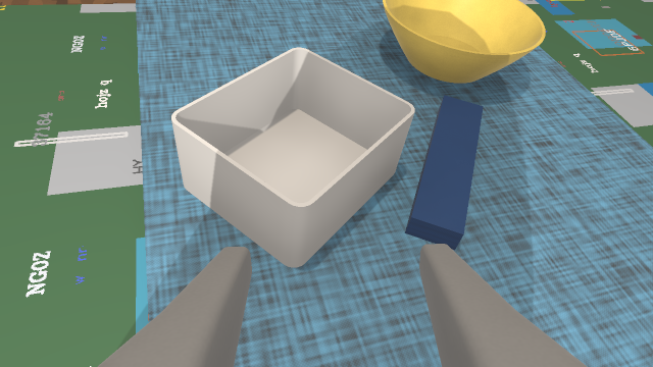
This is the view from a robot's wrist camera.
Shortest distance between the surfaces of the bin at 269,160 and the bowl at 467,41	76 millimeters
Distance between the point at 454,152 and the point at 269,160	109 millimeters
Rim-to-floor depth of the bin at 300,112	44 millimeters
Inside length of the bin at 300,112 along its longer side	93 millimeters
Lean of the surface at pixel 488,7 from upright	33°
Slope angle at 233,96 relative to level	90°
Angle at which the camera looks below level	47°
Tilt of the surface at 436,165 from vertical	90°
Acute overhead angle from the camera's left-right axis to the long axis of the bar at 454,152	71°
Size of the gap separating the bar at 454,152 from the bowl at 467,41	24 millimeters
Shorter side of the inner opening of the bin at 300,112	80 millimeters
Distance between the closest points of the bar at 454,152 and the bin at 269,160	15 millimeters
